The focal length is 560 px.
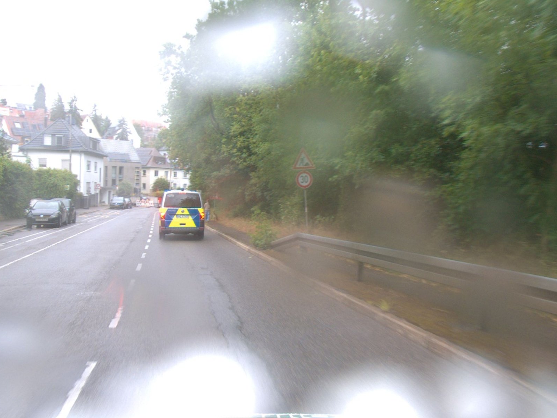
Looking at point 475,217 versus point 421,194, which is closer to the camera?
point 475,217

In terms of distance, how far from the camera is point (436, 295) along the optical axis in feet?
28.6

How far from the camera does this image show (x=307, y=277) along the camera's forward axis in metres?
11.0

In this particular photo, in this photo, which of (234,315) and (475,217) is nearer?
(234,315)

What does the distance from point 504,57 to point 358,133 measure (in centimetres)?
532

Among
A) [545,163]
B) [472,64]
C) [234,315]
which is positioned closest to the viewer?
[234,315]

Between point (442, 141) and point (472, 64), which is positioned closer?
point (472, 64)

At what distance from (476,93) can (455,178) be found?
282 cm

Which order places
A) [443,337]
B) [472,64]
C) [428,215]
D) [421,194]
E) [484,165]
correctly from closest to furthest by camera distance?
[443,337], [472,64], [484,165], [421,194], [428,215]

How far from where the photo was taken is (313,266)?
40.5 ft

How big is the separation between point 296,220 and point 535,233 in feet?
43.9

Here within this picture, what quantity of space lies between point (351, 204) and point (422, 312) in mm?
13539

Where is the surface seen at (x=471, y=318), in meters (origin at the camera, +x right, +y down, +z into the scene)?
(2.29, 1.24, 6.77)

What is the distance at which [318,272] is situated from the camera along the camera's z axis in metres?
11.3

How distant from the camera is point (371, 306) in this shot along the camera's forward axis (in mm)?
7759

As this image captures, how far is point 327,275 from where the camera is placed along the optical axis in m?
10.9

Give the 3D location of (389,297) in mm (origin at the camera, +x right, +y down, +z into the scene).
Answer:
(1623, 1240, 8324)

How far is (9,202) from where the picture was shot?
1361 inches

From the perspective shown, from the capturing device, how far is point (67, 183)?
51929 millimetres

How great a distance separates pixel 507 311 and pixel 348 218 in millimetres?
13330

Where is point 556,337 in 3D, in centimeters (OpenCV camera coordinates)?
(292, 128, 600)

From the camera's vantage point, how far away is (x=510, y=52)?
26.7 feet

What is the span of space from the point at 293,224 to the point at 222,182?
12080mm
